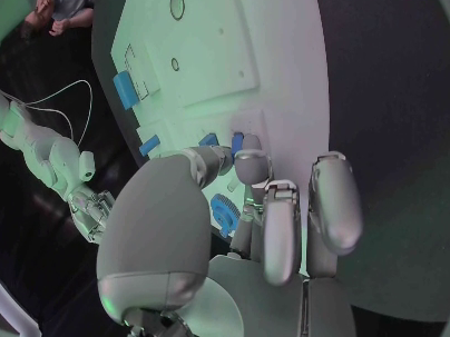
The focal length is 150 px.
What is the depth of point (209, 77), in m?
0.130
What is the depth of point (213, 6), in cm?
9.2
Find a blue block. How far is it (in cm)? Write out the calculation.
Position in the image: (123, 81)
Edge pixels: (119, 72), (132, 106)
Span in pixels = √((132 − 119)² + (106 − 72)²) = 36 px
Physical span ≈ 6.2 cm
Distance from the camera = focal length × physical span / span in pixels = 150 × 6.2 / 36 = 25.8 cm
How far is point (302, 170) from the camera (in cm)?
12.4
